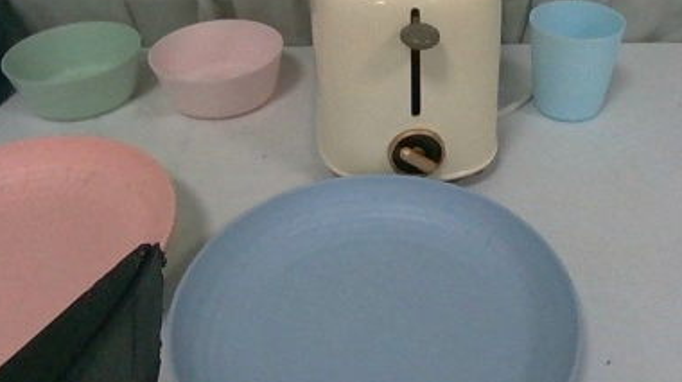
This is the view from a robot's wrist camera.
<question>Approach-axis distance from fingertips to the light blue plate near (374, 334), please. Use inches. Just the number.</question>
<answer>8.1</answer>
